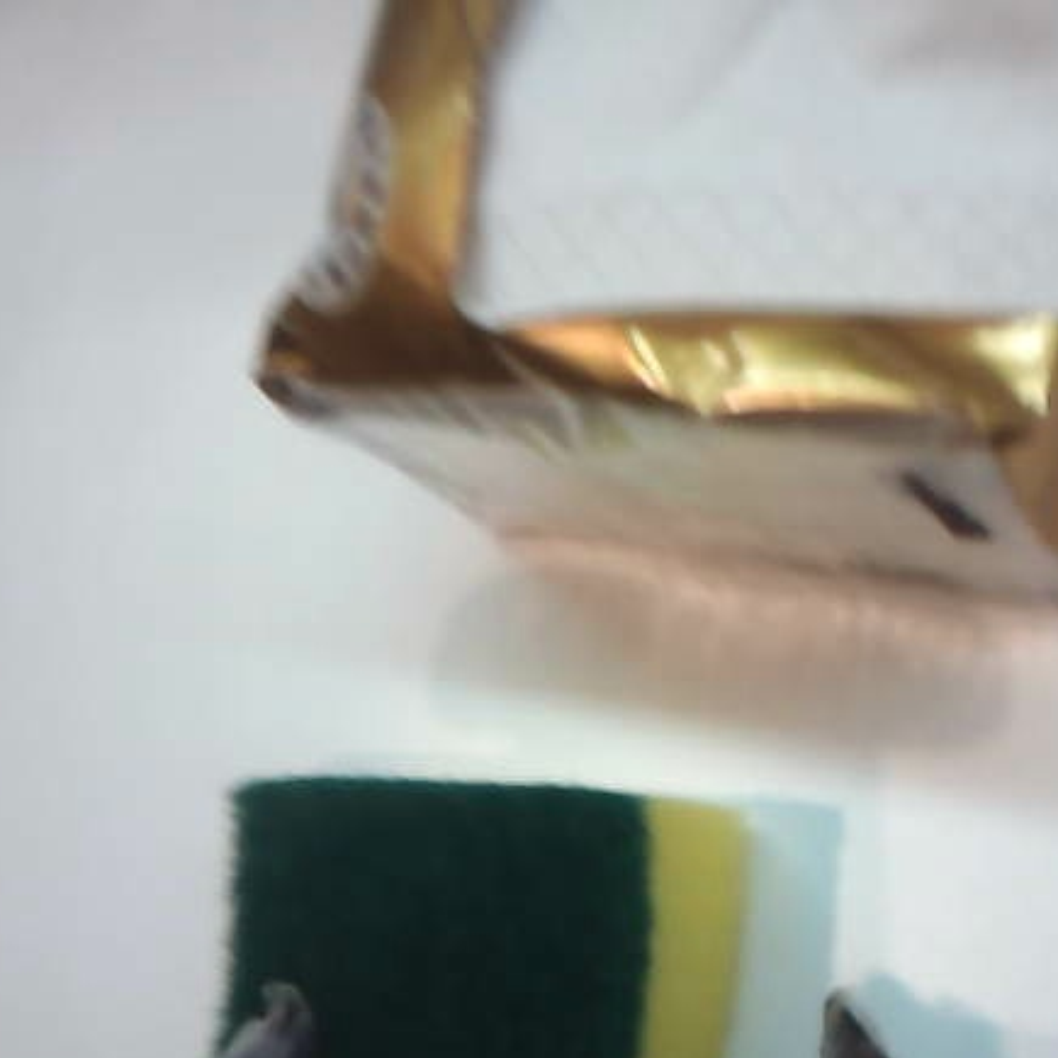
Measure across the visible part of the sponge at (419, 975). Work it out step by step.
Real size ≈ 7.1 cm
Endpoints: (232, 967), (733, 989)
Size in pixels = √((733 − 232)² + (989 − 967)²) = 501 px
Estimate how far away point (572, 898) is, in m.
0.138
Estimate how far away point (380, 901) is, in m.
0.147
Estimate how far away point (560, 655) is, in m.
0.179
